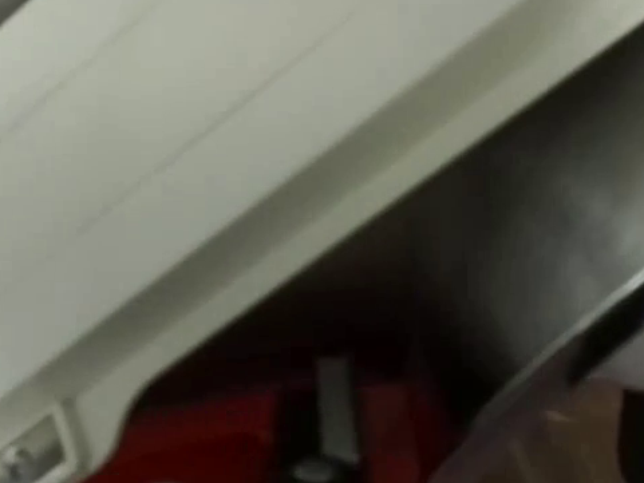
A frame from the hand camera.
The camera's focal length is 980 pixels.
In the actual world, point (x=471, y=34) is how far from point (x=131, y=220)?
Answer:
approx 2.2 in
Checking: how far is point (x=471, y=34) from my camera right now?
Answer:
Somewhere near 5.2 in.
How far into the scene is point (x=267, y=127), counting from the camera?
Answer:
It's 5.5 in away.
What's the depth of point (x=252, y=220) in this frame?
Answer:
The depth is 5.5 in.
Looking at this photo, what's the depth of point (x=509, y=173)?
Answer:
I'd say 5.4 in.
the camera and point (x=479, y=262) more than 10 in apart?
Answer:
No
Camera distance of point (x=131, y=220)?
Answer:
5.8 in from the camera.
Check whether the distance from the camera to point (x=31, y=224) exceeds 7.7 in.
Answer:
No
